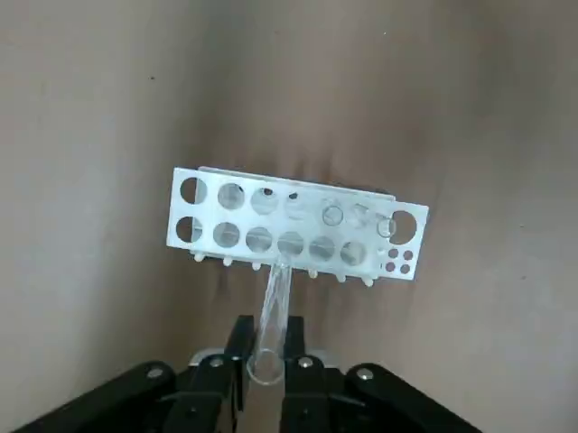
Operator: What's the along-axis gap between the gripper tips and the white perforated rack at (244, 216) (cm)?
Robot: 14.7 centimetres
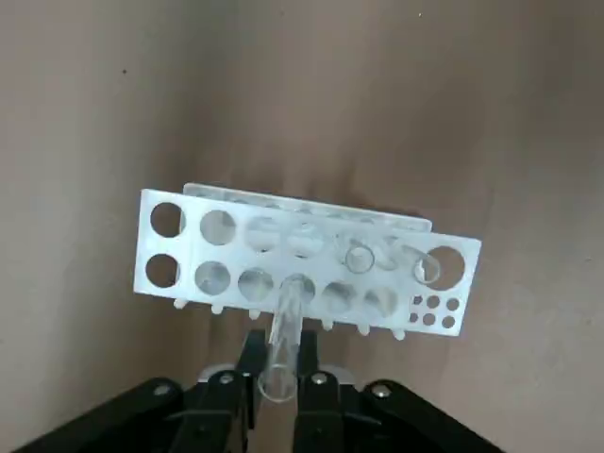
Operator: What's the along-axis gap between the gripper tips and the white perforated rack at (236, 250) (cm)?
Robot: 8.1 centimetres
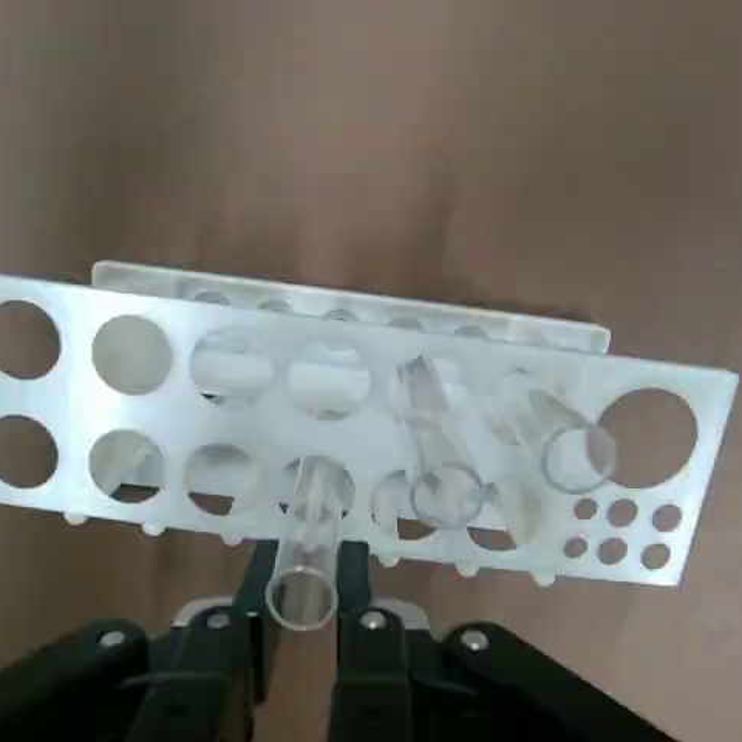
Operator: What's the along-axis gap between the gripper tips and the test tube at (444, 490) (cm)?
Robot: 1.5 centimetres
